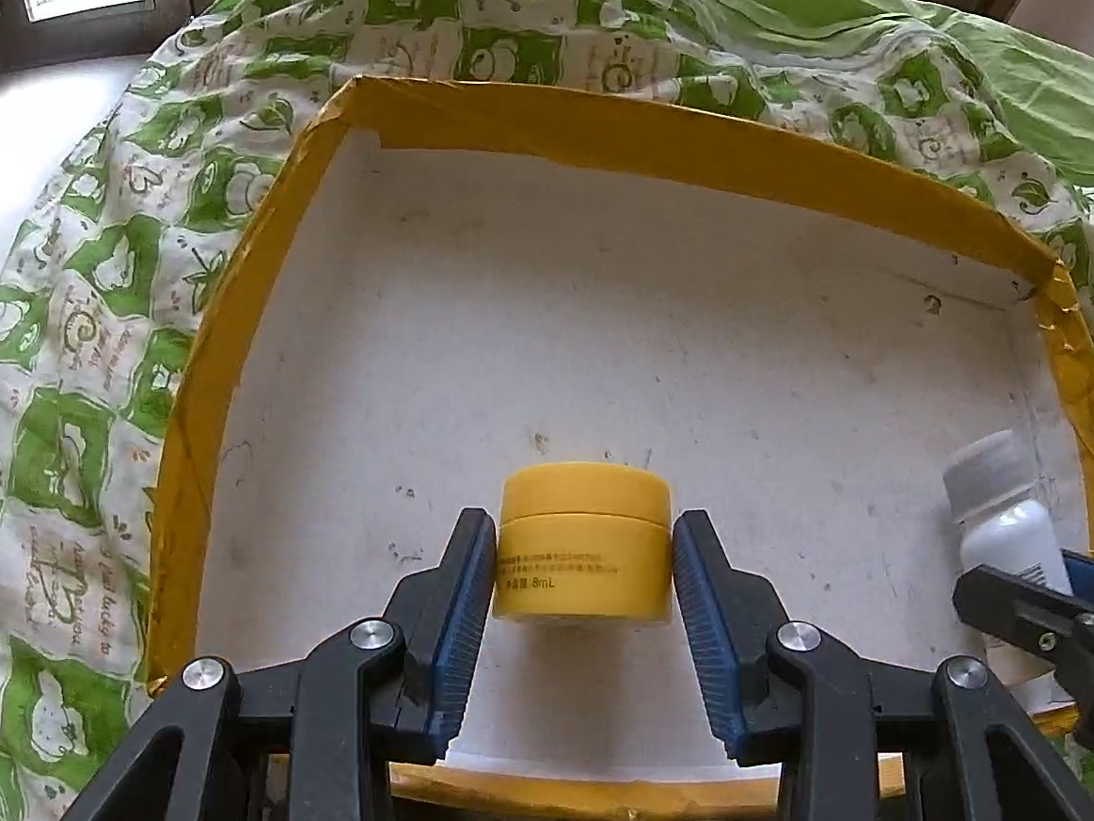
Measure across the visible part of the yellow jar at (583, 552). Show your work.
Actual size: about 3.1 cm
Edges: (581, 620), (586, 462)
Size in pixels = sqrt((586 - 581)^2 + (620 - 462)^2) = 158 px
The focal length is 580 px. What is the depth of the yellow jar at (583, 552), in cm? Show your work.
Depth = focal length * actual size / size in pixels = 580 * 3.1 / 158 = 11.4 cm
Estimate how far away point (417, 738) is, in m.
0.061
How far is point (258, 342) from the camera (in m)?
0.133
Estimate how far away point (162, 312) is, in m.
0.149
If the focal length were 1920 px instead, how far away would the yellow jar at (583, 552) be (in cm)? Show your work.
Depth = focal length * actual size / size in pixels = 1920 * 3.1 / 158 = 37.7 cm
